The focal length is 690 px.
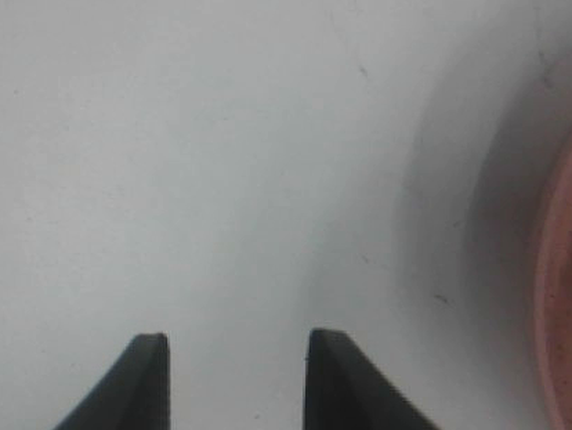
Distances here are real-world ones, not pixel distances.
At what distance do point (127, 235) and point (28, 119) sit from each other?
0.05m

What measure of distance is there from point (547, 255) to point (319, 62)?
9.9 cm

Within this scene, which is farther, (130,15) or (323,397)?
(130,15)

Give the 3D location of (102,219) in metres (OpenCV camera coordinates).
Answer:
(-0.065, 0.001, 0.240)

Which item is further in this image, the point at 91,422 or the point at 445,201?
the point at 445,201

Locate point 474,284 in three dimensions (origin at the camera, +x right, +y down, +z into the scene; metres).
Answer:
(0.063, 0.023, 0.241)

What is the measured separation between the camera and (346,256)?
0.789 feet

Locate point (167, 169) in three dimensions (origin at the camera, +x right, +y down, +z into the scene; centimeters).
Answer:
(-4.1, -1.6, 23.9)

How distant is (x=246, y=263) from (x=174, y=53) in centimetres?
7.7

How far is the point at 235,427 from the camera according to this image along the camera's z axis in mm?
245

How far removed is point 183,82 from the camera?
0.24m

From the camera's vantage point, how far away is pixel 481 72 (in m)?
0.24

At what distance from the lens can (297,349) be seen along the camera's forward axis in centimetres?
24.3

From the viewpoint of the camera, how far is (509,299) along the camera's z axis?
0.791 feet

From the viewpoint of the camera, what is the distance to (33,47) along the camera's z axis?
23.6 cm

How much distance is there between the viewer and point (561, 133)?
23.7 cm

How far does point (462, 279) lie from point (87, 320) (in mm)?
131

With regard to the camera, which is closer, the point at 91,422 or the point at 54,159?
the point at 91,422

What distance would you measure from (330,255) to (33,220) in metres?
0.10

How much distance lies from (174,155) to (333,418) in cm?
15.5

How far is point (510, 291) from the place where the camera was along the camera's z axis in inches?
9.48
